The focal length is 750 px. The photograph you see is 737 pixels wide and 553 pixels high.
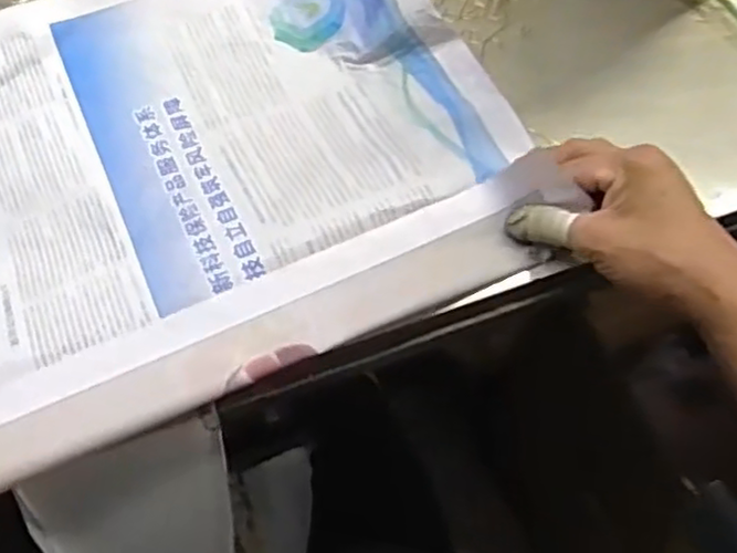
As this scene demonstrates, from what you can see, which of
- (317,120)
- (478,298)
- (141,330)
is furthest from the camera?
(317,120)

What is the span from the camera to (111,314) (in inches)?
16.77

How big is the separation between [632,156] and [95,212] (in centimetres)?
32.3

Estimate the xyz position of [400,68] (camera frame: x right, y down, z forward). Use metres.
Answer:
(0.021, -0.150, 0.533)

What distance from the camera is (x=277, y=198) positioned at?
0.473 metres

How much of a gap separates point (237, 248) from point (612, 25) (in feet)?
1.088

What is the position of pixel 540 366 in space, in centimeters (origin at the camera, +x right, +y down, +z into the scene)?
(25.1, 13.0, 120.6)

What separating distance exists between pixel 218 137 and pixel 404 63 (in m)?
0.144

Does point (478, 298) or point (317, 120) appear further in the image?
point (317, 120)

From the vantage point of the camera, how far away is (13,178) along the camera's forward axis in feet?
1.535

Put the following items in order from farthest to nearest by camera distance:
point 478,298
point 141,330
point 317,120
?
point 317,120, point 478,298, point 141,330

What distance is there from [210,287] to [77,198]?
0.389ft

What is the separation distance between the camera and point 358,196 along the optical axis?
0.473m

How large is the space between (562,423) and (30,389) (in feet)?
2.994

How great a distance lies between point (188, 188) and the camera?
479mm

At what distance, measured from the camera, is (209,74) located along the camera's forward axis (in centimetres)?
52.2

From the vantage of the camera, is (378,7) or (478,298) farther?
(378,7)

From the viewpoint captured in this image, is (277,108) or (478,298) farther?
(277,108)

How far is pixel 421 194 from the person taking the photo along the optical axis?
0.478 metres

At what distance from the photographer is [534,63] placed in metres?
0.554

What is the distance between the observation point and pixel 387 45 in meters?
0.528

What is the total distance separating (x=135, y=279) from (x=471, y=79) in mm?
263

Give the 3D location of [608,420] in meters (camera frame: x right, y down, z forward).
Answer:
(0.320, 0.192, 1.121)
